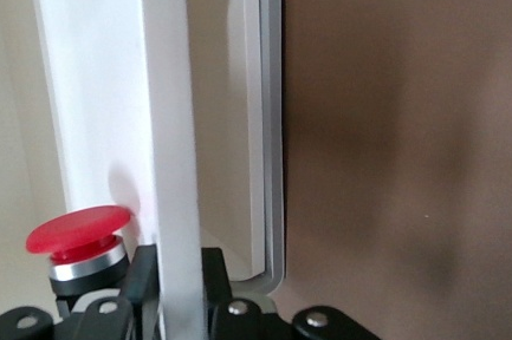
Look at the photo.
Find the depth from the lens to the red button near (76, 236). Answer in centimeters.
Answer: 15.8 centimeters
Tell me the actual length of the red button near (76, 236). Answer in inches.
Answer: 1.4 inches
